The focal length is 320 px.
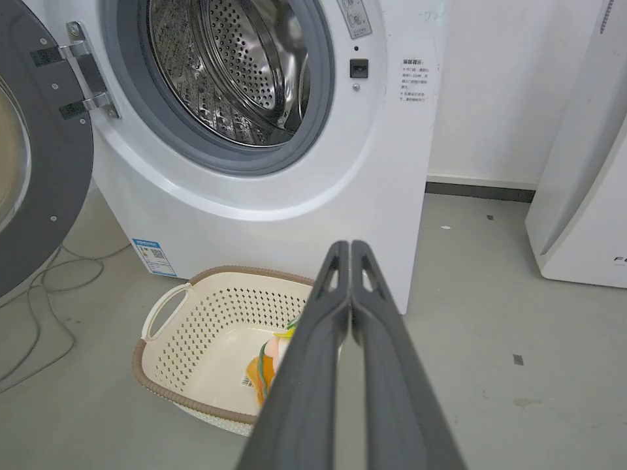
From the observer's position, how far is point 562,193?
607 mm

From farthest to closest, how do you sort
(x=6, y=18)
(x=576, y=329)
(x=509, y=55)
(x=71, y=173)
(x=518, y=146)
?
1. (x=518, y=146)
2. (x=509, y=55)
3. (x=576, y=329)
4. (x=71, y=173)
5. (x=6, y=18)

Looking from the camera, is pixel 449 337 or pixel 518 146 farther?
pixel 518 146

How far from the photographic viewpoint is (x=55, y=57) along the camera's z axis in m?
0.46

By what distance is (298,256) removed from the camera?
0.61 m

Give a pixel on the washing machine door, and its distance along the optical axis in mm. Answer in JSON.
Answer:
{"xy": [67, 162], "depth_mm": 498}

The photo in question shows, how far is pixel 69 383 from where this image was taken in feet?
2.10

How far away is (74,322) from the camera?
76.1 cm

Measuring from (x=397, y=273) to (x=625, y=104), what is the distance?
453 millimetres

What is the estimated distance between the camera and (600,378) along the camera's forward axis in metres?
0.52

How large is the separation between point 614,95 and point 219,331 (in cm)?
81.2

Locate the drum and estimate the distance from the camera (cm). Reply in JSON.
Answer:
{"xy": [228, 72], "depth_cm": 80.9}

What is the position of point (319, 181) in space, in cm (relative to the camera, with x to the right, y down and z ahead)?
(1.0, -8.4, 50.9)

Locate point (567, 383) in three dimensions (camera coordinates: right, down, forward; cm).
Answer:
(45.1, 26.6, 52.4)

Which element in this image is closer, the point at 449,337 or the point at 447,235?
the point at 449,337

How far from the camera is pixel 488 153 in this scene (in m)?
0.88

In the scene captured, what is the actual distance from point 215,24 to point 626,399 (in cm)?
110.5

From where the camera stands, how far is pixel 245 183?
1.832 feet

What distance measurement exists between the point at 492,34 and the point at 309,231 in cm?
64.3

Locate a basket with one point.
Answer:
(157, 375)
